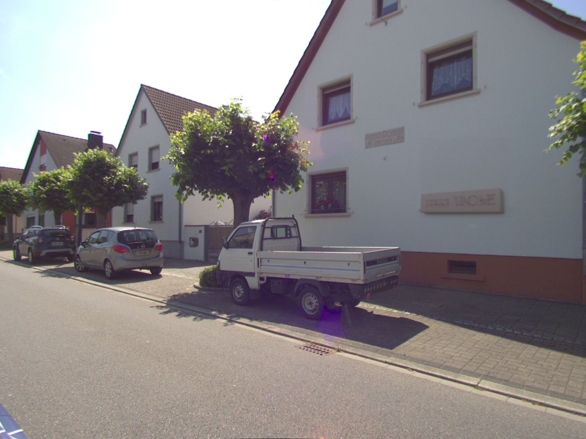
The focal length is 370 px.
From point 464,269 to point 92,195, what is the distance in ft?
46.5

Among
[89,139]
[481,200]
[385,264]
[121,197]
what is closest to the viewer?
[385,264]

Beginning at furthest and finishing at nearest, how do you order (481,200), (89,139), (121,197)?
(89,139) > (121,197) > (481,200)

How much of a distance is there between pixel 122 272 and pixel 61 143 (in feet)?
94.4

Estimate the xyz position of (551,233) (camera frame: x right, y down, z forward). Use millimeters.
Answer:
(5546, 285, 8149)

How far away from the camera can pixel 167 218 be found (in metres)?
18.4

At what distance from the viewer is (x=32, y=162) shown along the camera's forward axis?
35.1m

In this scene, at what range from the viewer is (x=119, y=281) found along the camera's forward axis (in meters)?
10.8

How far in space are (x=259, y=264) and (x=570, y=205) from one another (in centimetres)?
662

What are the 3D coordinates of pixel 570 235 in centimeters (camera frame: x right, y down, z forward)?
(579, 32, 794)

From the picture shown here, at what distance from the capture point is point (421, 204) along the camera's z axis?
32.8ft

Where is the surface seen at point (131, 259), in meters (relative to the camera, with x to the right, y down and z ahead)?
(-5.00, 1.20, 11.10)

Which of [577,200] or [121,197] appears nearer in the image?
[577,200]

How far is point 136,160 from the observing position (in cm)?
2122

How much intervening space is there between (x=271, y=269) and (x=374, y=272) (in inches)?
74.0

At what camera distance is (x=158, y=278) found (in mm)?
11231

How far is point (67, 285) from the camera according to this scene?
10.0 metres

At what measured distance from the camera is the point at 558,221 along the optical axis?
26.5 feet

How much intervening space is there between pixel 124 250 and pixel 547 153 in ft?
37.1

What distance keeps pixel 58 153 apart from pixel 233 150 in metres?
29.4

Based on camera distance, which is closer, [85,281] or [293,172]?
[293,172]

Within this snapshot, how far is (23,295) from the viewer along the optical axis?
823 centimetres
